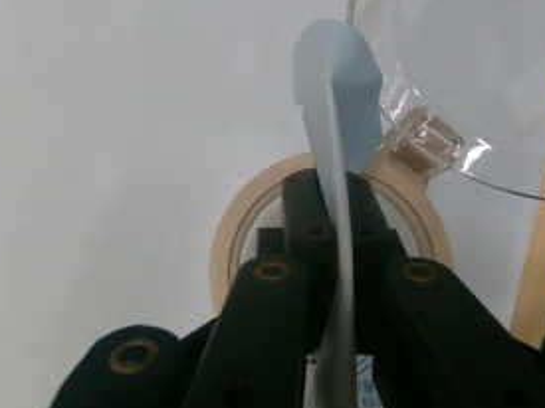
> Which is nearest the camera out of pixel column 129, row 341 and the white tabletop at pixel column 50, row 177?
Pixel column 129, row 341.
